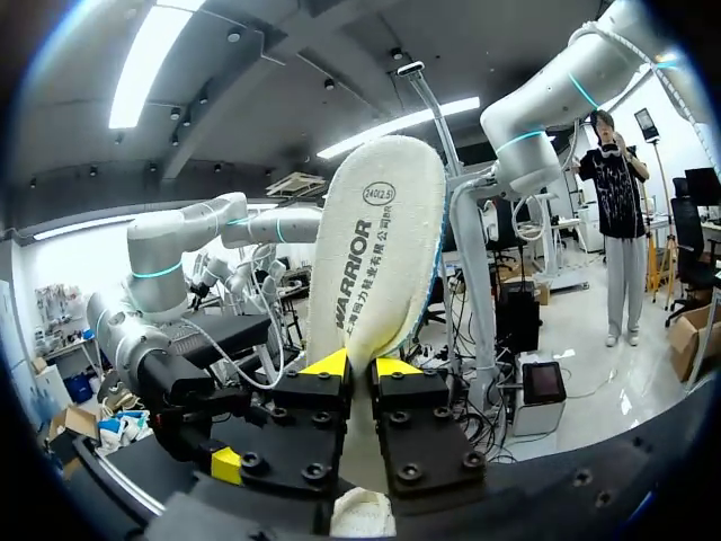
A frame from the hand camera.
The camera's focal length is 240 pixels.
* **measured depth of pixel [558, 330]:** 1.51m
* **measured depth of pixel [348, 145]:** 3.35m
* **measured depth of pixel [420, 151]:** 0.11m
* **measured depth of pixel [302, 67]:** 2.15m
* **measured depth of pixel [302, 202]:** 6.46m
